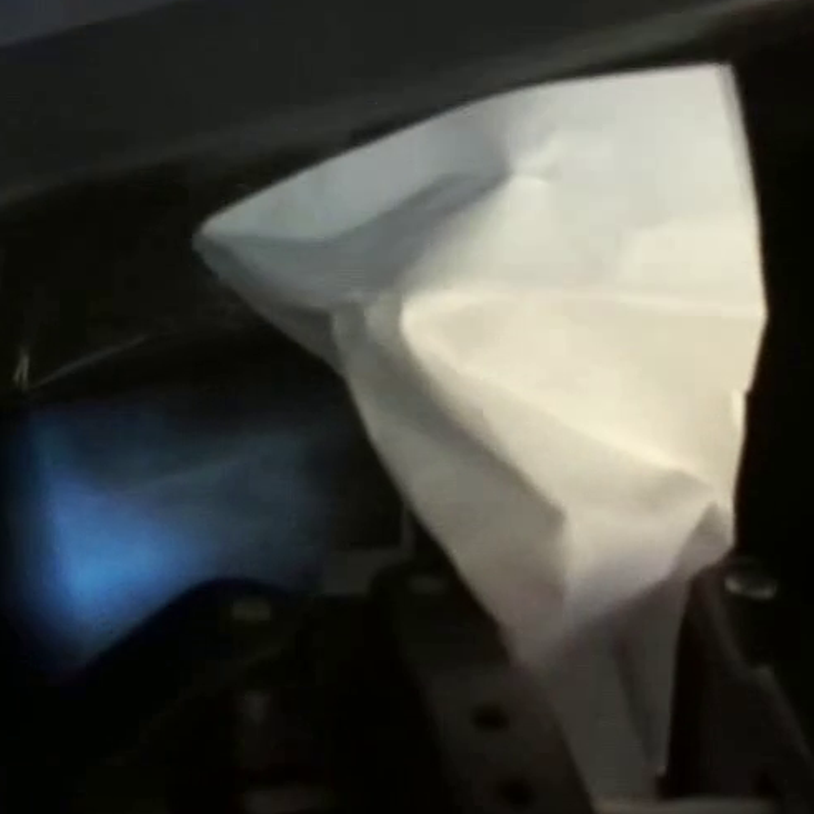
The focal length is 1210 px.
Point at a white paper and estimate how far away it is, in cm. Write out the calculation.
Location: (503, 258)
Edge pixels: (410, 503), (756, 231)
Size in pixels = sqrt((756 - 410)**2 + (503 - 231)**2) = 440 px
Actual size ~ 4.8 cm
Depth = focal length * actual size / size in pixels = 1210 * 4.8 / 440 = 13.2 cm
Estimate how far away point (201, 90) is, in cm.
12.2
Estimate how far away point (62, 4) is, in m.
0.122
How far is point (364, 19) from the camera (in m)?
0.122
